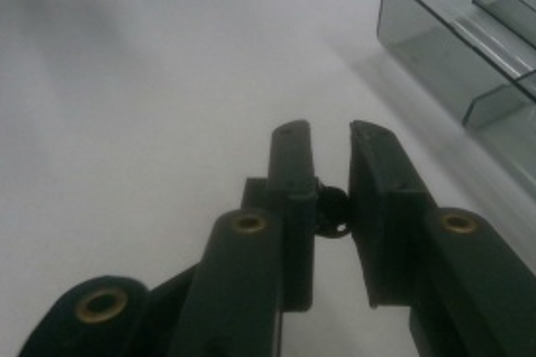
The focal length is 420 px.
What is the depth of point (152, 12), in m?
0.235
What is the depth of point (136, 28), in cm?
22.7
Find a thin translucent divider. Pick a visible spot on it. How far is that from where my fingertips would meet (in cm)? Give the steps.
Where the fingertips would meet: pixel (326, 152), depth ≈ 11.2 cm
Thin translucent divider: pixel (503, 6), depth ≈ 20.3 cm
Ahead = object depth - fingertip depth = 20.3 - 11.2 = 9.1 cm
Right of the fingertips ≈ 9.3 cm
Down from the fingertips ≈ -6.5 cm
Distance = sqrt(ahead^2 + right^2 + down^2) = sqrt(9.1^2 + 9.3^2 + (-6.5)^2) = 14.5 cm
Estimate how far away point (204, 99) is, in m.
0.196
